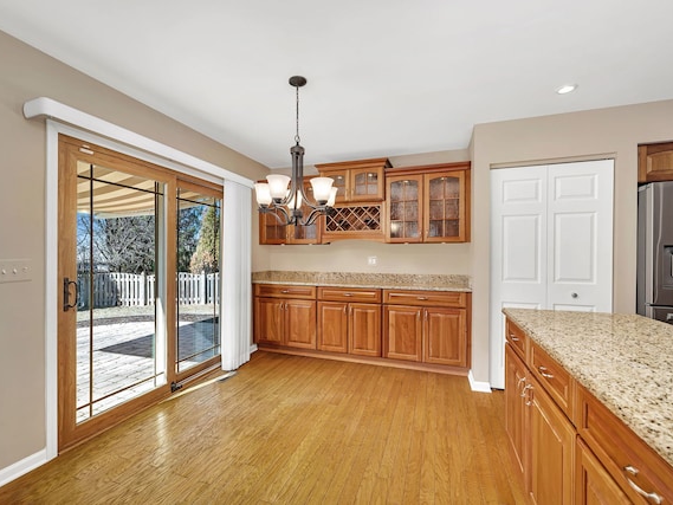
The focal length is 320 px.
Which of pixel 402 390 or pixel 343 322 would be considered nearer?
pixel 402 390

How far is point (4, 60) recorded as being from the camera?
5.67 feet

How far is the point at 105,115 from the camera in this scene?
2.28 metres

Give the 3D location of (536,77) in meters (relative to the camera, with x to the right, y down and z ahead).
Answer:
(1.44, -1.27, 2.36)

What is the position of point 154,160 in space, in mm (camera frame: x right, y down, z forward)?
(-1563, -790, 2675)

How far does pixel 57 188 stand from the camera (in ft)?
6.47

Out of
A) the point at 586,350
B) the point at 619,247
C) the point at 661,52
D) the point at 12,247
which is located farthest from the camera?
the point at 619,247

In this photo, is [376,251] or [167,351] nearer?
[167,351]

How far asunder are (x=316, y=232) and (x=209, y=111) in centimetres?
195

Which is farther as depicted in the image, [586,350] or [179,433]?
[179,433]

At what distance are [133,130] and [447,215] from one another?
10.5ft

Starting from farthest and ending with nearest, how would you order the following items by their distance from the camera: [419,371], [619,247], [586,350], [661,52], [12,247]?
[419,371], [619,247], [661,52], [12,247], [586,350]

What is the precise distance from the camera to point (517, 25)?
5.97 ft

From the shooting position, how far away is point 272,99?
2625mm

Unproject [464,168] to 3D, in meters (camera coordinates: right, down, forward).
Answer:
(1.41, -0.93, 3.59)

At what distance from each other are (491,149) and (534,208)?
0.68 m

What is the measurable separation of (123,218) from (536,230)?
142 inches

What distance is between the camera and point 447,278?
402 centimetres

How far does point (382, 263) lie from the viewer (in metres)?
4.28

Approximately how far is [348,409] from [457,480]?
1.01 metres

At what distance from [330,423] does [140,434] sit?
1.38 m

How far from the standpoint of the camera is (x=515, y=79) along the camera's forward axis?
239cm

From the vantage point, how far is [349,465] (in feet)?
6.53
